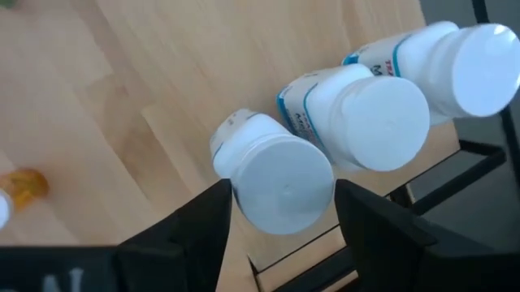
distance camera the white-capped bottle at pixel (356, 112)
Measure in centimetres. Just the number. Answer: 10.5
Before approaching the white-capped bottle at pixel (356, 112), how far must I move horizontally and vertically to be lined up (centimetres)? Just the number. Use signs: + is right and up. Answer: 2.8, 3.2
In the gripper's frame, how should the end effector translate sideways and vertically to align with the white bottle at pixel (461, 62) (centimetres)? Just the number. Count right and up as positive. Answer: 7.4, 5.1
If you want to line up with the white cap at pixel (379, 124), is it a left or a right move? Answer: right
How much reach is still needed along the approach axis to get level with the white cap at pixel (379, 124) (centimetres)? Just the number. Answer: 0.8
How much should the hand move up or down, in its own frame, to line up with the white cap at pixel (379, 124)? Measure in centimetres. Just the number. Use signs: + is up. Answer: 2.7
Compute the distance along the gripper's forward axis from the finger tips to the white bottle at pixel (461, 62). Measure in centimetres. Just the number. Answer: 1.9
